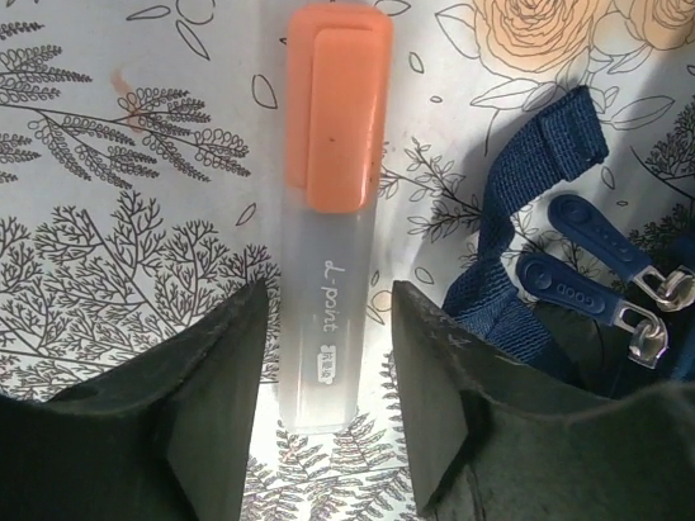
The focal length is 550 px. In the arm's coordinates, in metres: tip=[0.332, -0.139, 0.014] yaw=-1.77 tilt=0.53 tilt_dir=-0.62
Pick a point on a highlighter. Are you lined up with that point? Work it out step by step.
Highlighter: pixel (336, 156)
Where the gripper would land: (320, 292)
Offset right in the image ≈ 0.001 m
Offset up in the image ≈ 0.041 m
Image right, in the arm's axes = (cos(yaw), sin(yaw)) = (cos(-1.77), sin(-1.77)) = (-0.198, -0.980)
Image up, in the arm's axes = (-sin(yaw), cos(yaw)) = (0.980, -0.198)
Move = offset right · image right + offset up · image up = 0.001 · (-0.198, -0.980) + 0.041 · (0.980, -0.198) = (0.040, -0.009) m
Goal = tip + move = (0.332, -0.139) + (0.040, -0.009) = (0.372, -0.148) m
Length of the move = √(0.040² + (-0.009)²) = 0.041 m
Lined up (within 0.02 m)? 0.041 ≥ 0.02, so no
